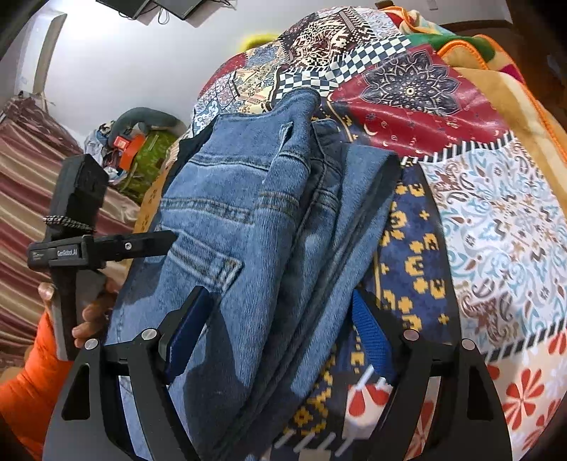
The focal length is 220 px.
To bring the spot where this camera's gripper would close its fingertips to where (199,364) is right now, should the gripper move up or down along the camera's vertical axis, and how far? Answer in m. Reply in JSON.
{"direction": "down", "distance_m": 0.030}

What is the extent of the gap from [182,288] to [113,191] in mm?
1971

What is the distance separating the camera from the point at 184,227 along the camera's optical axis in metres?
0.148

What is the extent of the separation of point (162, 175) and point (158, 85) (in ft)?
3.154

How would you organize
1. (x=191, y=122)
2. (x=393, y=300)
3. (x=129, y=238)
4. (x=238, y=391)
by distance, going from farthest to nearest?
(x=191, y=122)
(x=129, y=238)
(x=393, y=300)
(x=238, y=391)

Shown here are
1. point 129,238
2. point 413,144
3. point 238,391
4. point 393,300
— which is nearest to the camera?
point 238,391

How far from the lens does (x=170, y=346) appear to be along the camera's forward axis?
0.215 ft

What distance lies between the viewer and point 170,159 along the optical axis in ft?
3.235

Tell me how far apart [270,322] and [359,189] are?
95mm

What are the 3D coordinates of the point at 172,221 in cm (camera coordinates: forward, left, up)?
(16.0, 8.4, 1.2)

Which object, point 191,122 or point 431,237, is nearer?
point 431,237

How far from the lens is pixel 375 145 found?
0.590ft

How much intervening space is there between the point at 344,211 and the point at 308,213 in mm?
23

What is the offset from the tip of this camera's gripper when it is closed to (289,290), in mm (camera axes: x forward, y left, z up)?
(-23, -5, 9)

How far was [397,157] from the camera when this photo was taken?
5.74 inches

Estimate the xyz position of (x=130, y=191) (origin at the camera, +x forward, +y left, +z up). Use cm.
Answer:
(154.9, 126.7, 37.9)

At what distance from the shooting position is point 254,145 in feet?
0.514

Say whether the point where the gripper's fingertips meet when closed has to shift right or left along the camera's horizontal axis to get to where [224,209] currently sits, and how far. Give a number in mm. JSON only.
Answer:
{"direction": "left", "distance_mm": 35}

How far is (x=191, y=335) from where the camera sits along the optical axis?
3.28 inches

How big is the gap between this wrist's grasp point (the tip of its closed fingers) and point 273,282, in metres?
0.034

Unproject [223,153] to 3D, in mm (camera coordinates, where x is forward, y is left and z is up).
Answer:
(171, 46, 69)

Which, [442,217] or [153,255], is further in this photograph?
[153,255]

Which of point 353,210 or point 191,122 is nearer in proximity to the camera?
point 353,210

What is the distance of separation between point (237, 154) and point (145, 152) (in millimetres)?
1603

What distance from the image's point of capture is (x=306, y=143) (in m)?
0.124

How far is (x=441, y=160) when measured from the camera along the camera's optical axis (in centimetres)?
14.0

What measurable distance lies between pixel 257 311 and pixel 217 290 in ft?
0.103
